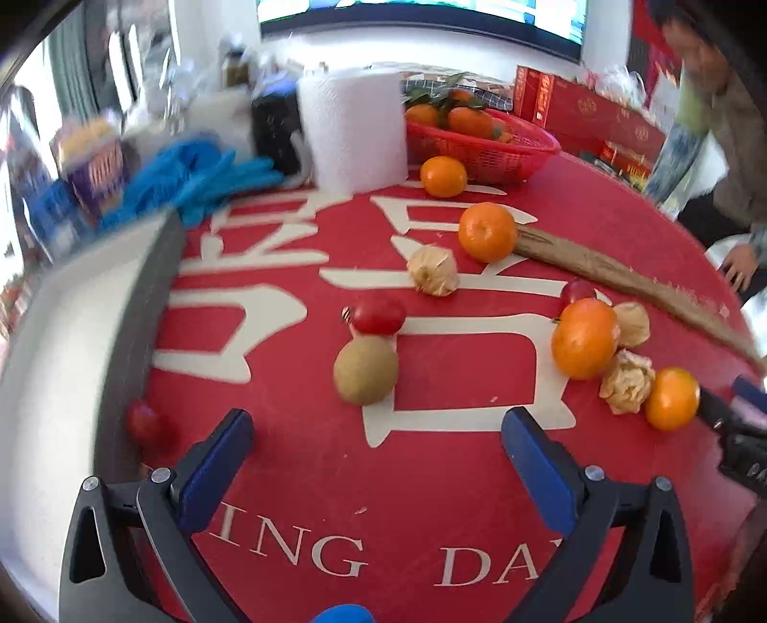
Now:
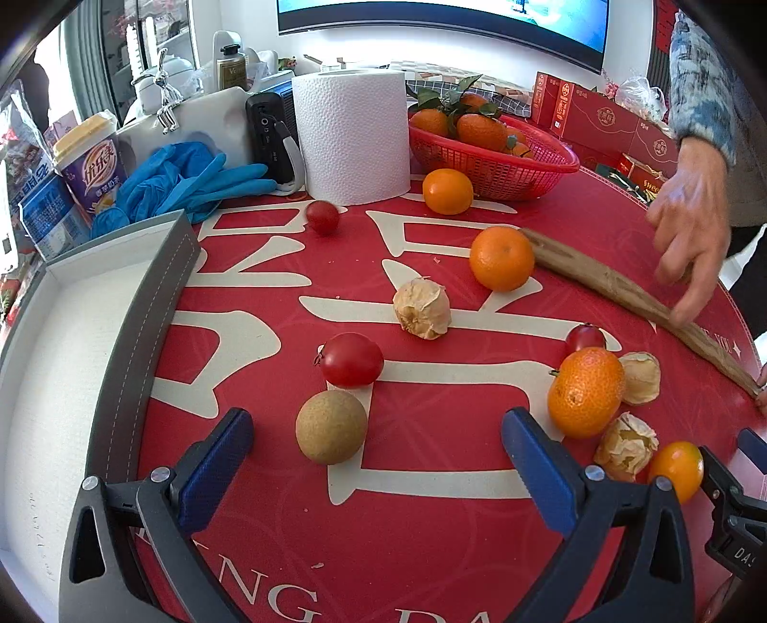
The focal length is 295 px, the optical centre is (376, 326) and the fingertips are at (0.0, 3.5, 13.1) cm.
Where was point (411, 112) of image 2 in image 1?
[405, 108]
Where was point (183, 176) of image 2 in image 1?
[192, 173]
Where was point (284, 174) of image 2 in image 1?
[291, 167]
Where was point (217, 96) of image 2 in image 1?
[223, 98]
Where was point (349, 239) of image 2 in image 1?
[358, 221]
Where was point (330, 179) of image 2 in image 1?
[335, 170]
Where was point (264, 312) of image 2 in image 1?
[287, 286]
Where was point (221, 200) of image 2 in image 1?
[231, 193]
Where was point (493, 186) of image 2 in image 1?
[484, 171]
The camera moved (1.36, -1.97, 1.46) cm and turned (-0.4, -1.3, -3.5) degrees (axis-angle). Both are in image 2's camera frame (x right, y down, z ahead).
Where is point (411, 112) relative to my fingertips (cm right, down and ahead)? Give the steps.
Match in image 1: (405, 108)
Lens distortion: too large to triangulate
Estimated depth ≈ 20.5 cm
Right of the camera ≈ 3.1 cm
Down from the camera ≈ -18.6 cm
From the fingertips = (right, down, depth) − fingertips = (3.1, -18.6, 20.5) − (0.0, 3.5, 13.1) = (3.1, -22.1, 7.4) cm
Between the fingers? no
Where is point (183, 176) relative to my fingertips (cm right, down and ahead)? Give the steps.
Match in image 1: (192, 173)
Lens distortion: too large to triangulate
Estimated depth ≈ 19.6 cm
Right of the camera ≈ -17.2 cm
Down from the camera ≈ -13.4 cm
From the fingertips = (right, down, depth) − fingertips = (-17.2, -13.4, 19.6) − (0.0, 3.5, 13.1) = (-17.2, -16.9, 6.5) cm
Between the fingers? no
